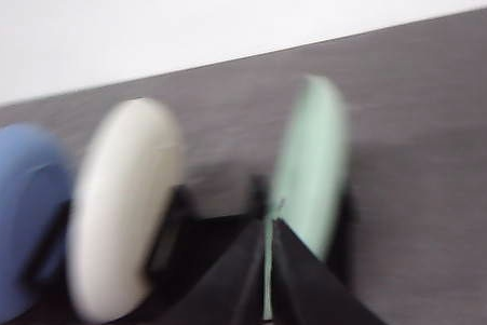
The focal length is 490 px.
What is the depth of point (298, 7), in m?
0.753
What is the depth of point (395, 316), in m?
0.388
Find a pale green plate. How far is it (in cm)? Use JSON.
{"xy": [309, 164], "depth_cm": 31.0}
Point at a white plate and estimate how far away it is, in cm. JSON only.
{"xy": [122, 205], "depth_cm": 37.5}
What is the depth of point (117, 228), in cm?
37.3
